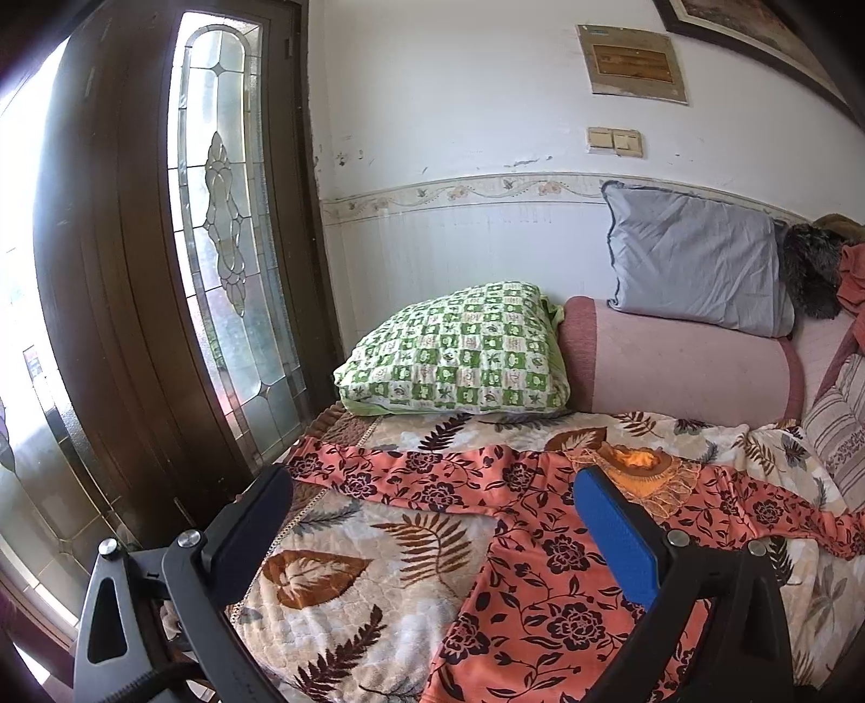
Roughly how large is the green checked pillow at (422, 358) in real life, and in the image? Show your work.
True size ≈ 54.7 cm
Edge pixels: (343, 364), (559, 348)
Size in the image = √((559 − 343)² + (364 − 348)²) = 217 px
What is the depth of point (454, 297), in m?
0.858
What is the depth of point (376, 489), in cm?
61.6
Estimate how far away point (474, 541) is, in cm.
50.5
